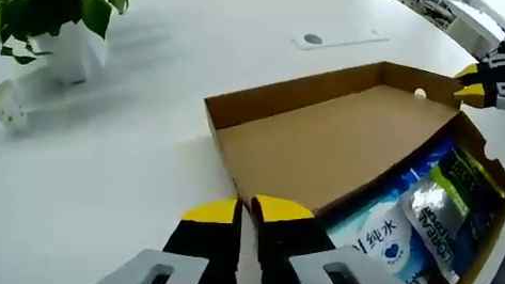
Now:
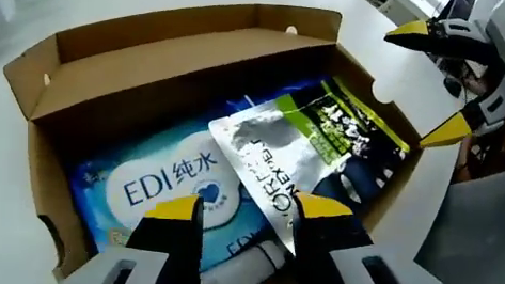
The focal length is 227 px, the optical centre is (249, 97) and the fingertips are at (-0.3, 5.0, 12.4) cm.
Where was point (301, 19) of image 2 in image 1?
[430, 85]
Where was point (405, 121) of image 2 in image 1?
[504, 174]
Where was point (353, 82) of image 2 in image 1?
[472, 146]
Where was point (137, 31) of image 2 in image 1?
[288, 99]
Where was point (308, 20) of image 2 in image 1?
[436, 87]
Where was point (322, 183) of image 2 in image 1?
[461, 230]
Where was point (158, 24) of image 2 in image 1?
[304, 89]
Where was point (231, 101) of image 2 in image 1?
[403, 176]
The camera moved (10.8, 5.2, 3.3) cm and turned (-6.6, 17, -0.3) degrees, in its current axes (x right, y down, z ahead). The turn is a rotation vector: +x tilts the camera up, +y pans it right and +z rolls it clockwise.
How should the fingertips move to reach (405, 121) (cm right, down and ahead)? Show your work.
Same point in image 1: (504, 174)
Lens distortion: too large to triangulate
Depth by eye: about 18.4 cm
Right of the camera: about 15.4 cm
Down from the camera: about 2.3 cm
Offset = (right, down, depth) - fingertips = (15.4, 2.3, 18.4) - (-0.3, 5.0, 12.4) = (15.7, -2.7, 6.0) cm
If I closed now, would that point be between the fingertips? no
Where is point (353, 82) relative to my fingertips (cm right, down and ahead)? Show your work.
Same point in image 1: (472, 146)
Lens distortion: too large to triangulate
Depth by eye: about 22.6 cm
Right of the camera: about 11.3 cm
Down from the camera: about -1.6 cm
Offset = (right, down, depth) - fingertips = (11.3, -1.6, 22.6) - (-0.3, 5.0, 12.4) = (11.6, -6.6, 10.2) cm
If I closed now, would that point be between the fingertips? no
